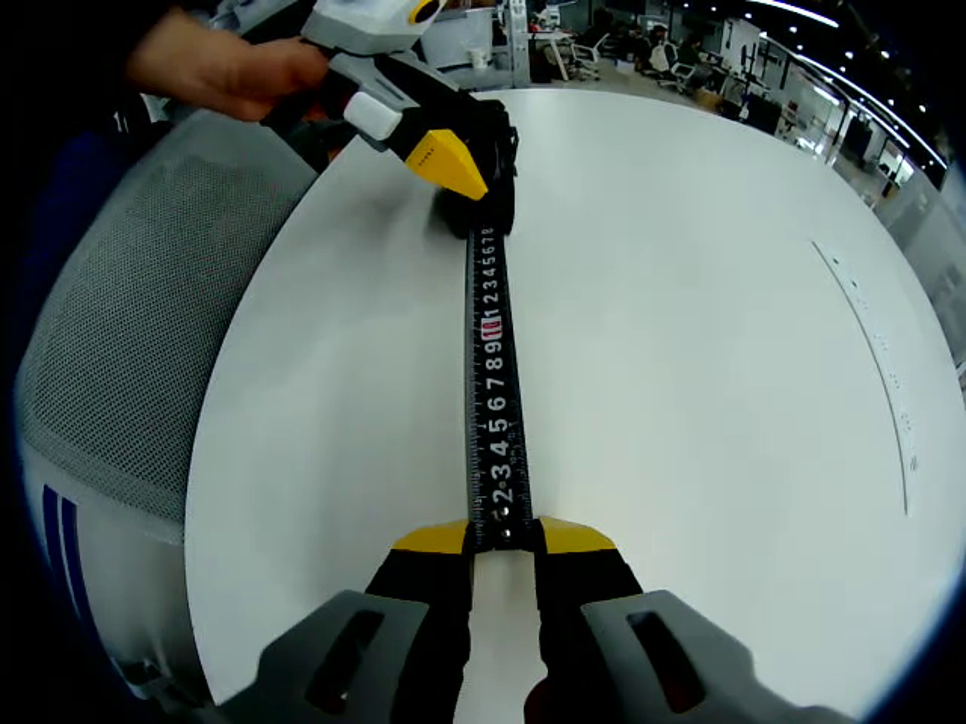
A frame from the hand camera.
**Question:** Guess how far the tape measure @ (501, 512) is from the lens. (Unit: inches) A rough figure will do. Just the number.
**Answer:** 4

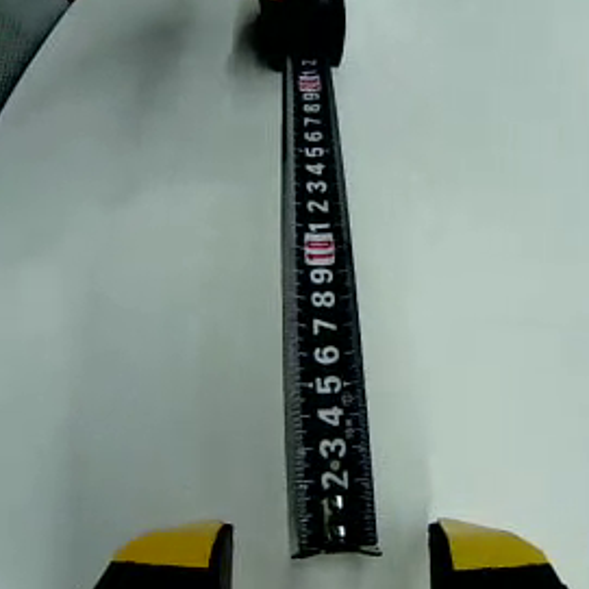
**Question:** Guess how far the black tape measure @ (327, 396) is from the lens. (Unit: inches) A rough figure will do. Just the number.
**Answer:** 5

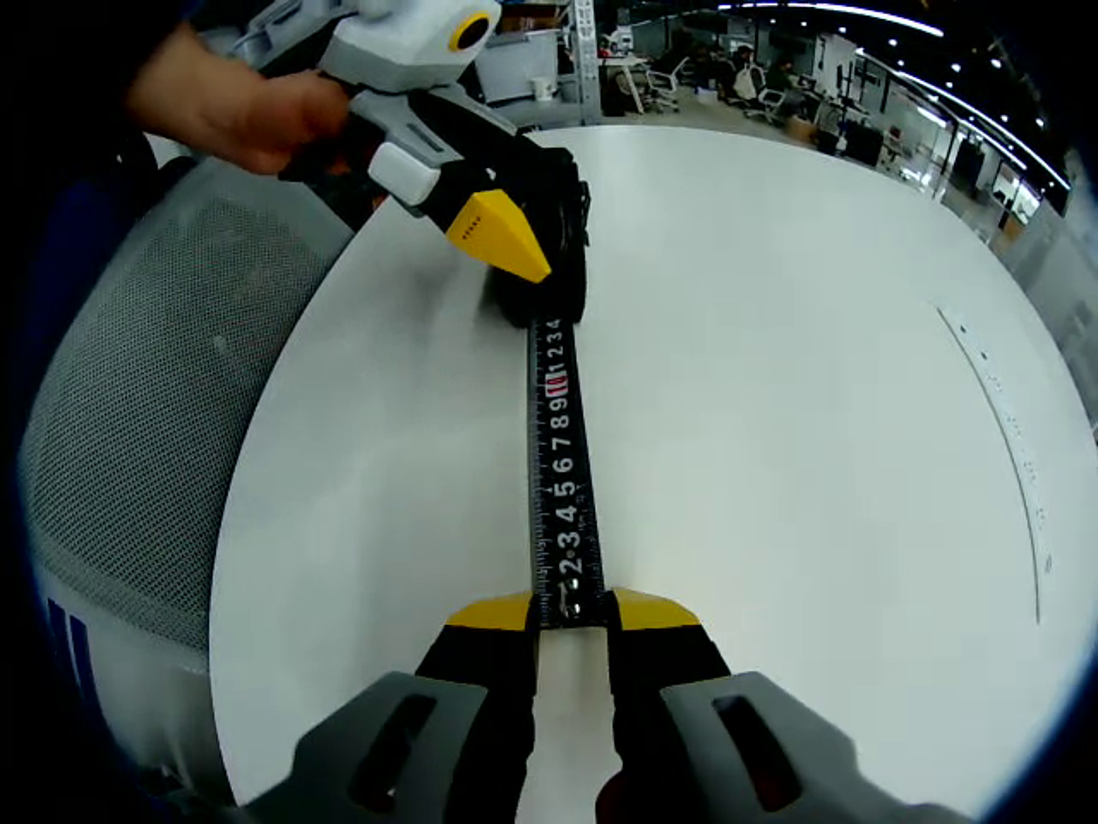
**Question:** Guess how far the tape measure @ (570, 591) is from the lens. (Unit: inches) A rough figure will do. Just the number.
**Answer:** 4

